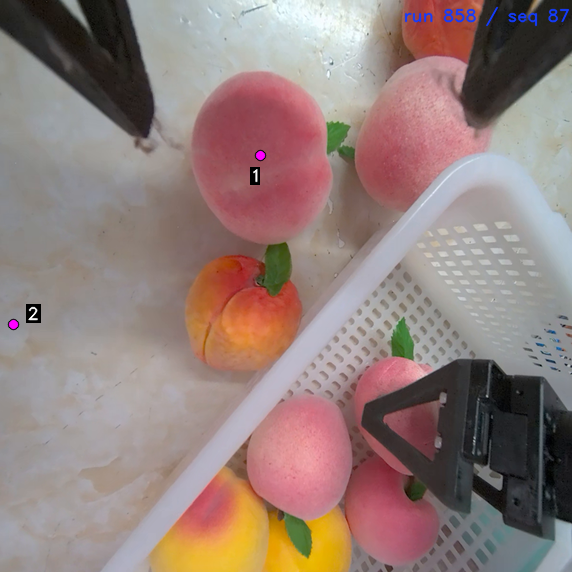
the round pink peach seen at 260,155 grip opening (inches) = 3
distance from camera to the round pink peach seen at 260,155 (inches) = 6
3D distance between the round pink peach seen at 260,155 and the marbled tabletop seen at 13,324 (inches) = 8
